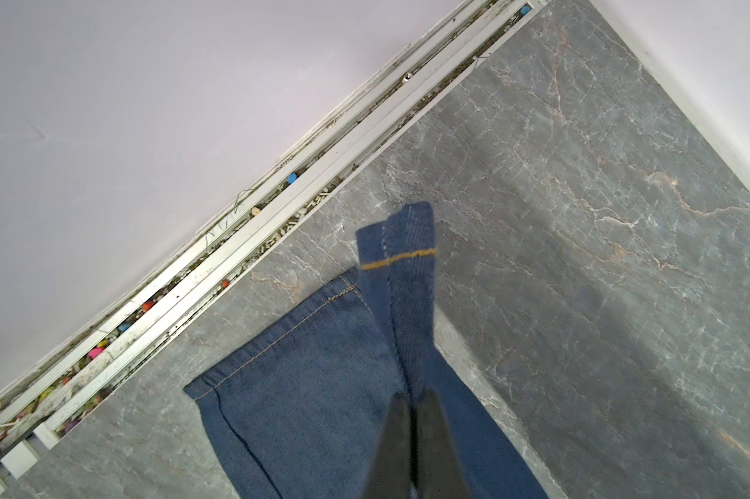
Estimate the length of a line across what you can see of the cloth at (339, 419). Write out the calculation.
Physical size ≈ 20.2 cm
Opposite edges: (223, 467), (454, 372)
Apparent size = √((454 − 223)² + (467 − 372)²) = 250 px
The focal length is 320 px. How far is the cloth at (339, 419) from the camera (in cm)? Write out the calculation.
Depth = focal length × physical size ÷ apparent size = 320 × 20.2 ÷ 250 = 25.9 cm
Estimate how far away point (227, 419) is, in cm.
25.8
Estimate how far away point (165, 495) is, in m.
0.250
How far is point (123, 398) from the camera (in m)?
0.253
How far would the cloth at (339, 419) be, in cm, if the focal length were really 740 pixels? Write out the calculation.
Depth = focal length × physical size ÷ apparent size = 740 × 20.2 ÷ 250 = 59.8 cm
